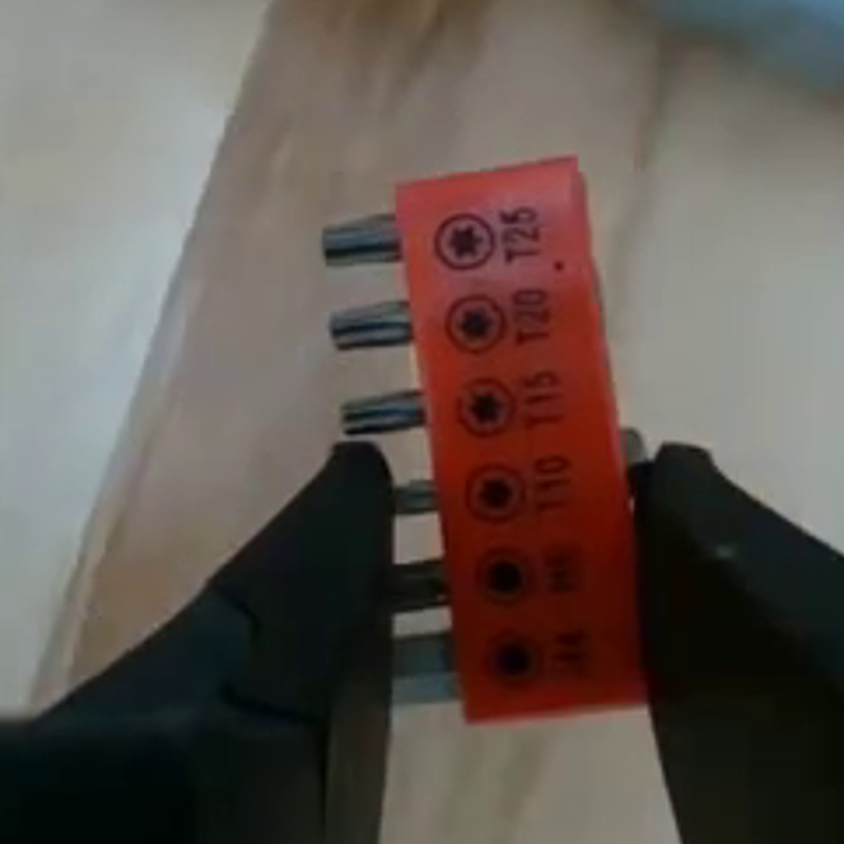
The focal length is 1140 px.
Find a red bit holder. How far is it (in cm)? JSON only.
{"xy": [513, 439], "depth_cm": 9.9}
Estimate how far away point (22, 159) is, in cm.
15.0
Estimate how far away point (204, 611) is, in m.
0.069
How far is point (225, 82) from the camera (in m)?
0.158
